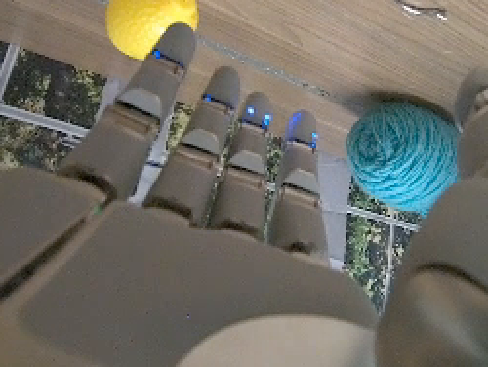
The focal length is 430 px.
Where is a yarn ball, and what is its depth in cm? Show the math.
Location: (399, 141)
Edges: (379, 197), (430, 109)
Span in the image = sqrt((430 - 379)^2 + (197 - 109)^2) = 102 px
Physical span: about 10.0 cm
Distance = focal length * physical span / span in the image = 430 * 10.0 / 102 = 42.2 cm
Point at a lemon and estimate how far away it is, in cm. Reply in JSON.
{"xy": [153, 2], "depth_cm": 29.3}
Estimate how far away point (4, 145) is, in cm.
55.0
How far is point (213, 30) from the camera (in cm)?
40.1
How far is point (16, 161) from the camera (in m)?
0.55
